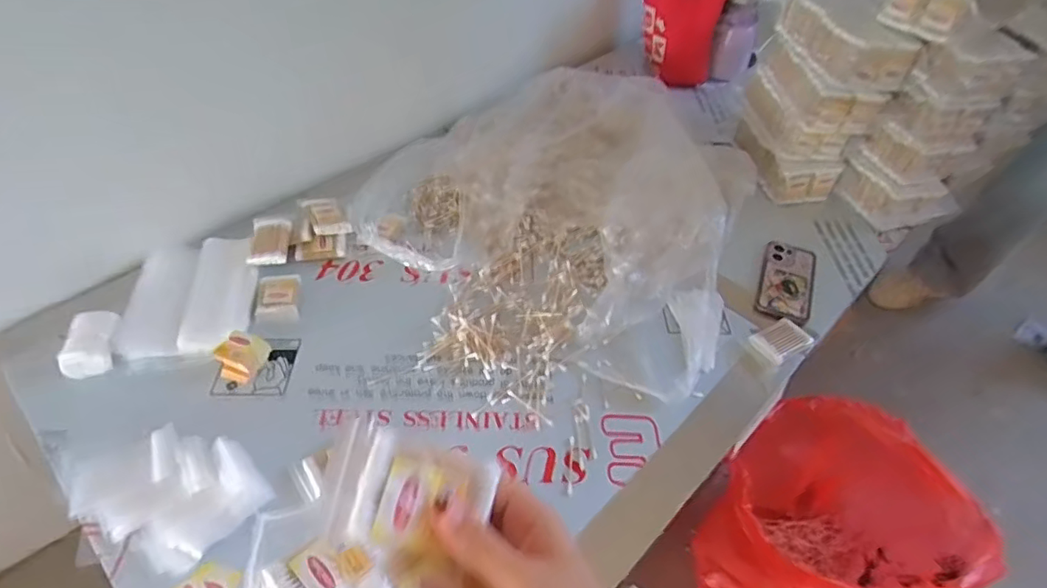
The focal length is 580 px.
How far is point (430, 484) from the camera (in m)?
0.31
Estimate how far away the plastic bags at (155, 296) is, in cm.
80.9
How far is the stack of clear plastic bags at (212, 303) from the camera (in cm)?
81.8
